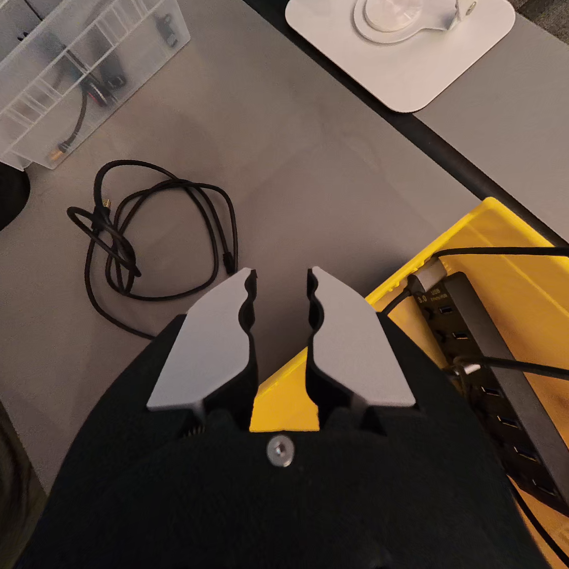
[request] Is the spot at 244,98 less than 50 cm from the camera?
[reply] Yep
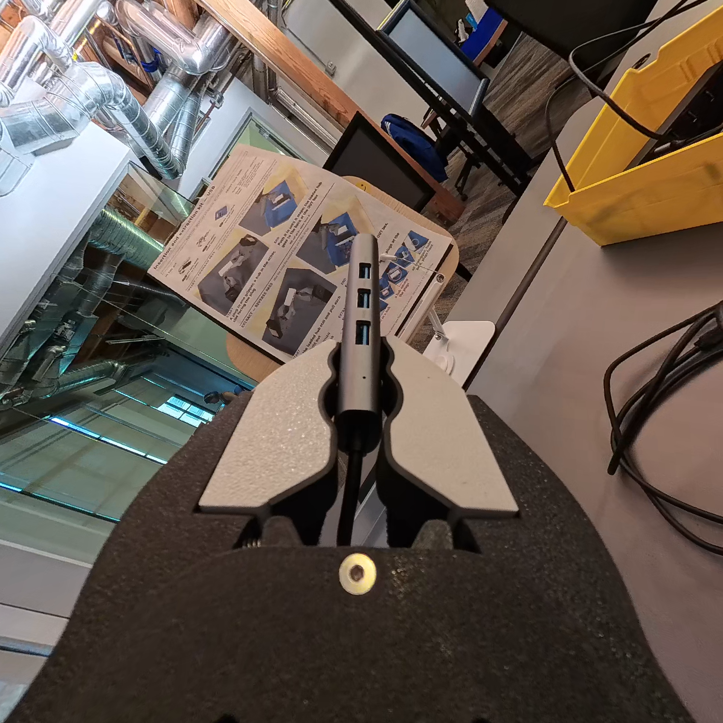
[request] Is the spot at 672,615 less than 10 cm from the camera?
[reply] Nope
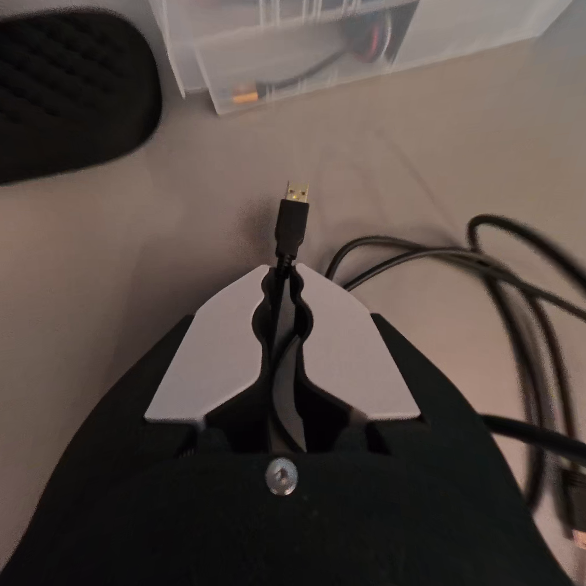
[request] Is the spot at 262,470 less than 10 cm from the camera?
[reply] Yep
